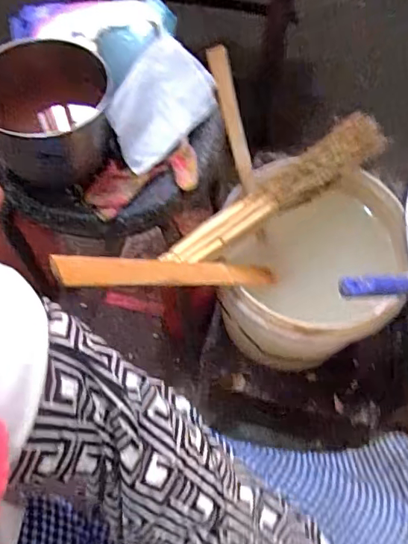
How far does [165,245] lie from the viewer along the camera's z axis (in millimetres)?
623

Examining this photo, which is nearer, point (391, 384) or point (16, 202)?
point (16, 202)

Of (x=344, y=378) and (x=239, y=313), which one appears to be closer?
(x=239, y=313)

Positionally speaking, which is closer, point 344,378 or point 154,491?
point 154,491

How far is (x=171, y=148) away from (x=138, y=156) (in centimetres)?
4.2

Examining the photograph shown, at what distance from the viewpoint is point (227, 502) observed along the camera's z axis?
10.82 inches

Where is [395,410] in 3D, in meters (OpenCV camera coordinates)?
(0.298, 0.217, 0.791)

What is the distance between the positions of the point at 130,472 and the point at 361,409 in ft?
2.073

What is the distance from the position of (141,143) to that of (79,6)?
0.209m

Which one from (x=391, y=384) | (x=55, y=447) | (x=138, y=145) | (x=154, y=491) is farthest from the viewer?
(x=391, y=384)

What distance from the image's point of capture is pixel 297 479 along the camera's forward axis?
1.393 ft

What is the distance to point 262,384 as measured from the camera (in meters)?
0.829

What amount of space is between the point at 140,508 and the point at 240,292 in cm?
40.0

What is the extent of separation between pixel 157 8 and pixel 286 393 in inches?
23.16

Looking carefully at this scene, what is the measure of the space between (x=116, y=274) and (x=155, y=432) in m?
0.229

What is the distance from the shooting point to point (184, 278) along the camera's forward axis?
1.763 ft

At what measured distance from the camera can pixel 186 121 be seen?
24.48 inches

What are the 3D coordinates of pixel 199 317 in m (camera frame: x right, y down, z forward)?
(-0.008, 0.078, 0.862)

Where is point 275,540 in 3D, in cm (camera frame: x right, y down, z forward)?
(4.2, 15.8, 28.7)

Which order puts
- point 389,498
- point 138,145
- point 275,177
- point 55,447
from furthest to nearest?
point 275,177 > point 138,145 > point 389,498 > point 55,447

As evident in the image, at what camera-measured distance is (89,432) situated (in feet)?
0.798

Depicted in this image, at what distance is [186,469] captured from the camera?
27.0cm

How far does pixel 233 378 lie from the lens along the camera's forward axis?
2.723 feet
